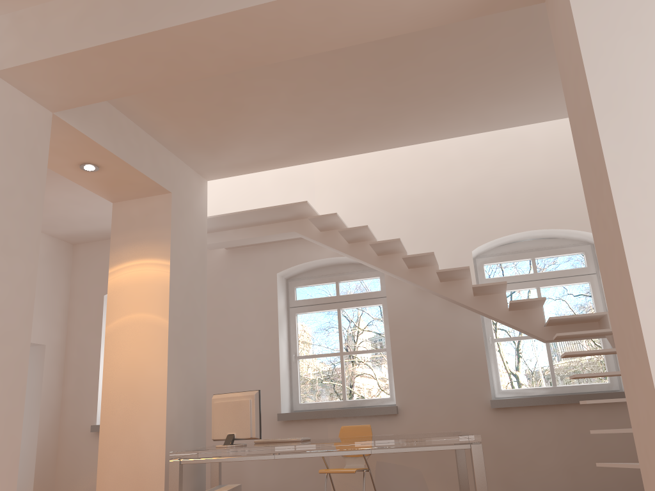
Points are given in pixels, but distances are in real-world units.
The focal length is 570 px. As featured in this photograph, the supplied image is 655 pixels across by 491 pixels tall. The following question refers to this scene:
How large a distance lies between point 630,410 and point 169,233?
392cm

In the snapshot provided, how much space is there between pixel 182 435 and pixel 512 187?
427 centimetres

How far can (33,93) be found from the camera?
3.59 metres

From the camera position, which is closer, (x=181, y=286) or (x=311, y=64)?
(x=311, y=64)

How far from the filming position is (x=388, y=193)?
6.72 meters

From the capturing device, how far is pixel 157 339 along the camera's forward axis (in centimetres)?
487

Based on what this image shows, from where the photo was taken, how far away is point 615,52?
236 centimetres

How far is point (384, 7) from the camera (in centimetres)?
302

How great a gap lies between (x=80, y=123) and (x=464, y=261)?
408cm

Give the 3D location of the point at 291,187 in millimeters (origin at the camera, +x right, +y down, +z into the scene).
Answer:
(-452, -724, 7094)

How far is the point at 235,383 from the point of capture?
21.7 feet

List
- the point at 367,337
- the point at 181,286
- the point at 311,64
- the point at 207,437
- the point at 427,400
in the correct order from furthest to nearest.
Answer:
the point at 367,337 → the point at 207,437 → the point at 427,400 → the point at 181,286 → the point at 311,64

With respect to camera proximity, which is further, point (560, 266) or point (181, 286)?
point (560, 266)

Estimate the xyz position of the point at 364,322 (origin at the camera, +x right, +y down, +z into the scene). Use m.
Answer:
(0.56, 1.16, 8.53)

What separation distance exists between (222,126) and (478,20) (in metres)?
2.27

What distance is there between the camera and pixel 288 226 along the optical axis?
20.4 feet

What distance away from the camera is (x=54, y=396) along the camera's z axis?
7.07 metres

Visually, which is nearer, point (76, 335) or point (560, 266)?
point (76, 335)

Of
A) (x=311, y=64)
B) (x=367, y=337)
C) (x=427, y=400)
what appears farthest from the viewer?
(x=367, y=337)

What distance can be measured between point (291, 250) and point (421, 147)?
6.52 feet

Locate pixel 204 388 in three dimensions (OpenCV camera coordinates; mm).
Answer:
(-1159, 1346, 5341)

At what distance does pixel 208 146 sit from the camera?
5264 millimetres

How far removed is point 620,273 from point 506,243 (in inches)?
171
